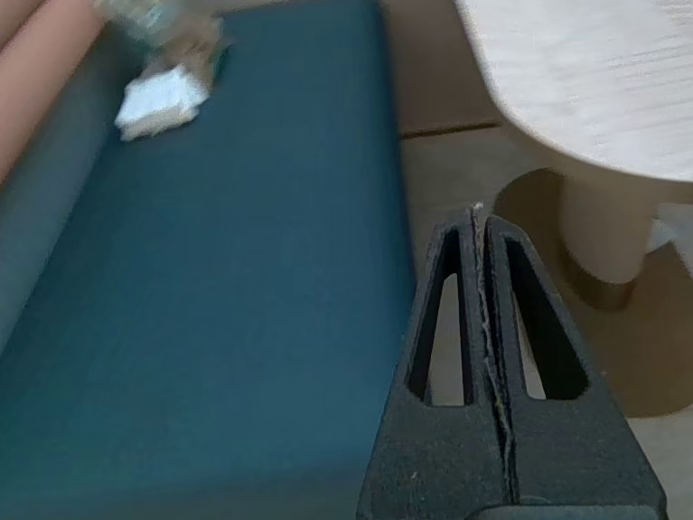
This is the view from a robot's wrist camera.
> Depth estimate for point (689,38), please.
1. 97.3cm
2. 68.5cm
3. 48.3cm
3
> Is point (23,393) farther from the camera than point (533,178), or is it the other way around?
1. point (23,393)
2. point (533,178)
2
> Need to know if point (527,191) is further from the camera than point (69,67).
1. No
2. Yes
2
